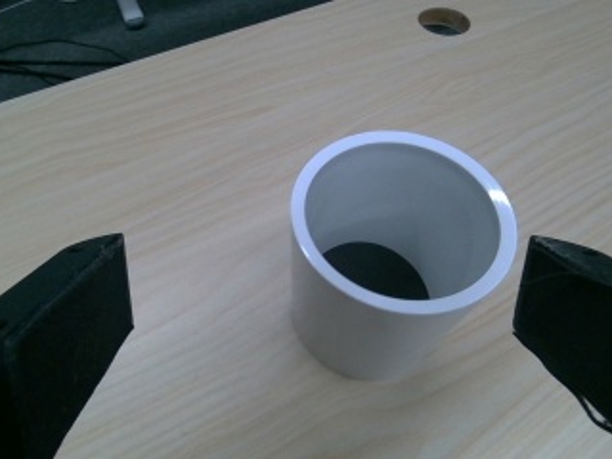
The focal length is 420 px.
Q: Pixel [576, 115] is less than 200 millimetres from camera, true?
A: Nope.
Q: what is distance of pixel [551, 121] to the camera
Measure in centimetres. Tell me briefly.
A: Seen from the camera, pixel [551, 121] lies at a depth of 33.7 centimetres.
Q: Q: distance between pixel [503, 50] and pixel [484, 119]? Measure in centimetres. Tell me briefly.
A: Measured in 3D, the distance from pixel [503, 50] to pixel [484, 119] is 10.3 centimetres.
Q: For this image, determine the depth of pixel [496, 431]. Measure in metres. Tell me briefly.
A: Pixel [496, 431] appears at a camera distance of 0.207 metres.
